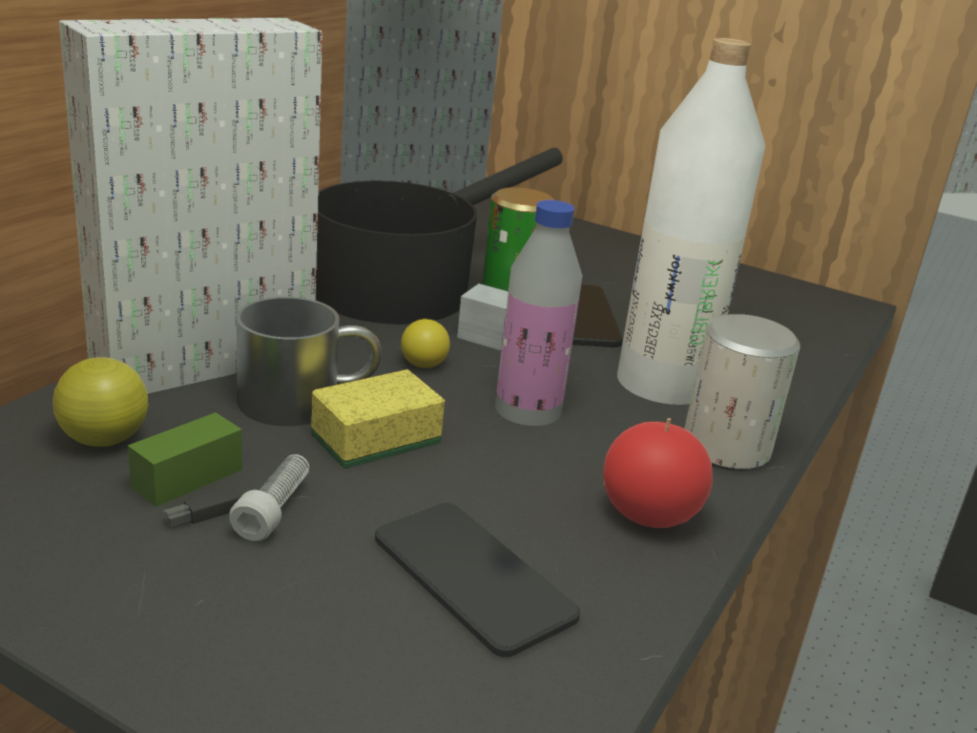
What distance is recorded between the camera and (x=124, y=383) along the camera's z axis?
74.7cm

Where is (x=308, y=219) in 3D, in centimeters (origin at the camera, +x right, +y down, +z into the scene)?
(-15.4, -12.6, 87.3)

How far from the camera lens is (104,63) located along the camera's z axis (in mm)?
716

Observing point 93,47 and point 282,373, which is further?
point 282,373

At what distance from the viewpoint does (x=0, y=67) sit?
1023 millimetres

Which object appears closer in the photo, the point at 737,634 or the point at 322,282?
the point at 322,282

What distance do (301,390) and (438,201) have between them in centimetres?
37.4

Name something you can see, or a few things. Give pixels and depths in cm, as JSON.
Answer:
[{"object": "bolt", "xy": [267, 501], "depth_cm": 68.3}, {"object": "phone", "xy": [478, 578], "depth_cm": 66.5}]

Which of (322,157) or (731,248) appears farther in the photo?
(322,157)

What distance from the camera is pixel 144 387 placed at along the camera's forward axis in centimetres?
76.7

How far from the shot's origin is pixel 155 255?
80.0 cm

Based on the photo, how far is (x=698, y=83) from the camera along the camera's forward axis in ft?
2.746

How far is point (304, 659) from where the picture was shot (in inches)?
23.47

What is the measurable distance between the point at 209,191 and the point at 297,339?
5.43 inches

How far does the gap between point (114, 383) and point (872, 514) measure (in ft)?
6.925

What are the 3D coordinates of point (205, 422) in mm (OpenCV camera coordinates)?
(-208, 41, 751)

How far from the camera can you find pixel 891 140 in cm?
114.2

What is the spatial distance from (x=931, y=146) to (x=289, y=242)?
28.19 inches
